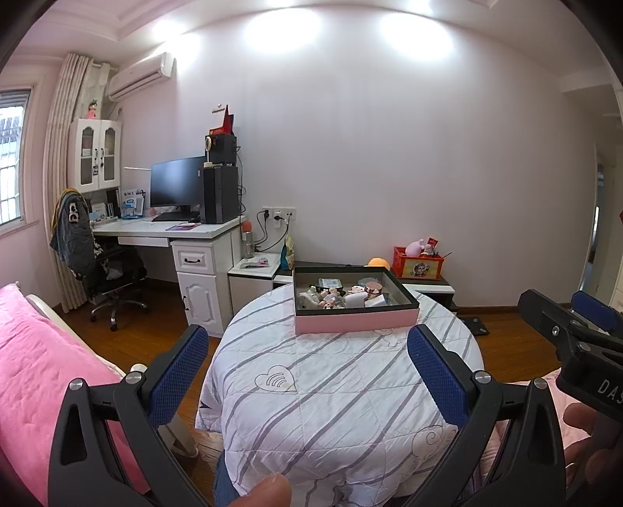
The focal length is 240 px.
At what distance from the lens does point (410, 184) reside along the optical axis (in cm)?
153.2

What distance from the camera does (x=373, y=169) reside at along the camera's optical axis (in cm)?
153.7

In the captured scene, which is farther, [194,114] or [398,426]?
[194,114]

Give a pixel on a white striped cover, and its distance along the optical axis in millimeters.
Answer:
(343, 394), 328 millimeters

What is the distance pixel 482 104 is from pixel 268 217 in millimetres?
1994

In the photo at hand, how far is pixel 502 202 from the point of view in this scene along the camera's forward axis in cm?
143.2

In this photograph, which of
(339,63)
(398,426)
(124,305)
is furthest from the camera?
(124,305)

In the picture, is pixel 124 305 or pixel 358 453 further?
pixel 124 305

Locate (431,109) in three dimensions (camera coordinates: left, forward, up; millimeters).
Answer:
(-918, 1334, 1080)

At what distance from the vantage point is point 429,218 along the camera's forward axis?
158.2 centimetres

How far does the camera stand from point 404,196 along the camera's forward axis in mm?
1565

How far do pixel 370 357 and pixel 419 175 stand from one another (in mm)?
1496

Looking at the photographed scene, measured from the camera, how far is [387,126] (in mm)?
1431

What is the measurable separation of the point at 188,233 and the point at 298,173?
2.774ft

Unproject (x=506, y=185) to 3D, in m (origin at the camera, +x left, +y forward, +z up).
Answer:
(-1.649, 1.385, 0.588)

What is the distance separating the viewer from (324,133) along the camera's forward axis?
4.938ft

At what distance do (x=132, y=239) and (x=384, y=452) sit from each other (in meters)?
1.741

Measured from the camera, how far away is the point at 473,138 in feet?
4.394
